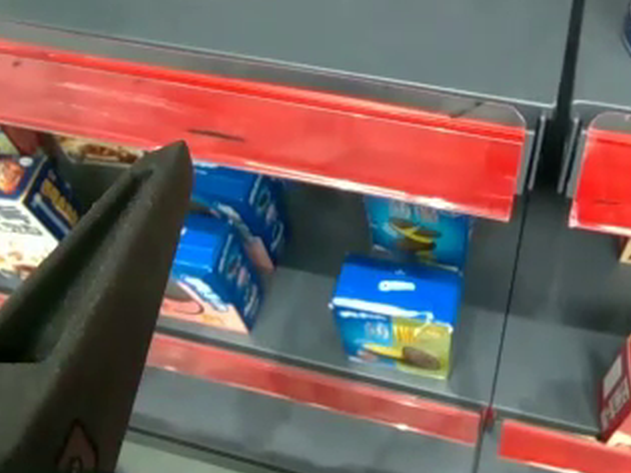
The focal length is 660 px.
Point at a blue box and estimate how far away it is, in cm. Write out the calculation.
Location: (393, 303)
Edges: (330, 305), (453, 324)
Span in the image = √((453 - 330)² + (324 - 305)²) = 124 px
Real span ≈ 9.7 cm
Depth = focal length × real span / span in the image = 660 × 9.7 / 124 = 51.6 cm
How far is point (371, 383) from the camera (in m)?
0.606
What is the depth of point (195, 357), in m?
0.637
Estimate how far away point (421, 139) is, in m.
0.266
